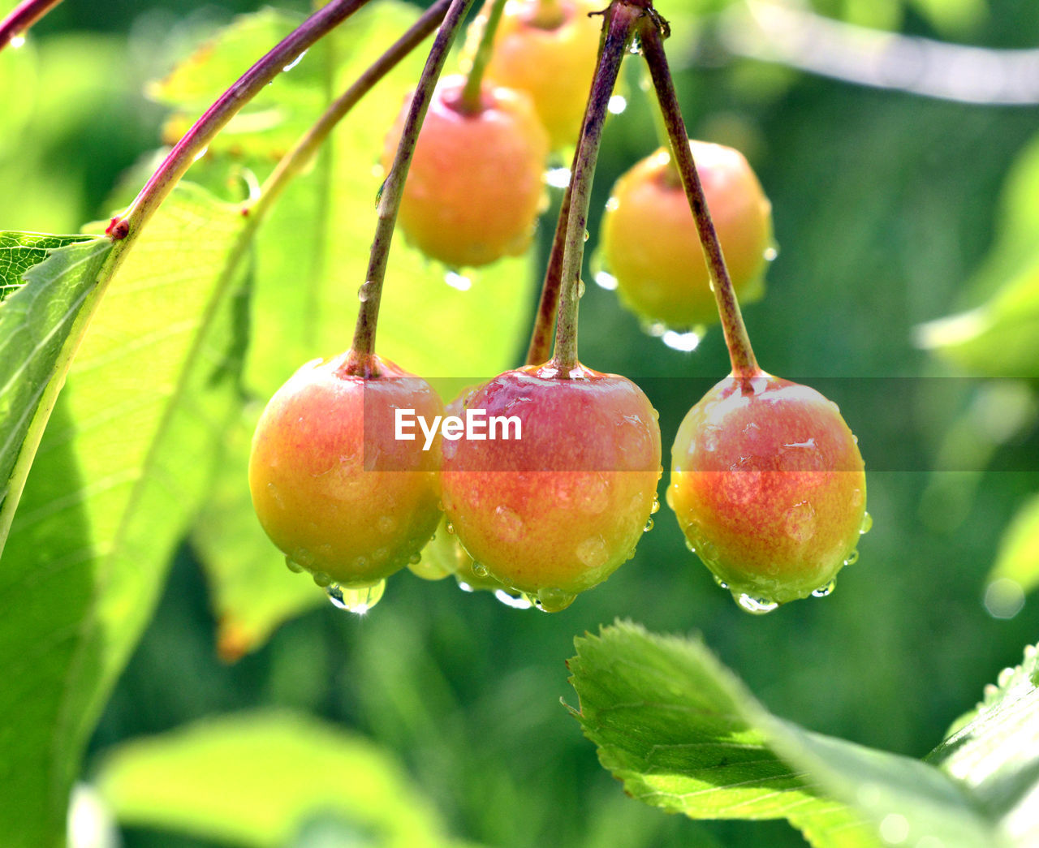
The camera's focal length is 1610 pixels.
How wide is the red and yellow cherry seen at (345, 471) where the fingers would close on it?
16 mm
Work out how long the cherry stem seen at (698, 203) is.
33 mm
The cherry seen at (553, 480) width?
19 mm
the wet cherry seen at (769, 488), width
17 mm
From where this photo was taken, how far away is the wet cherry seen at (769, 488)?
137 mm
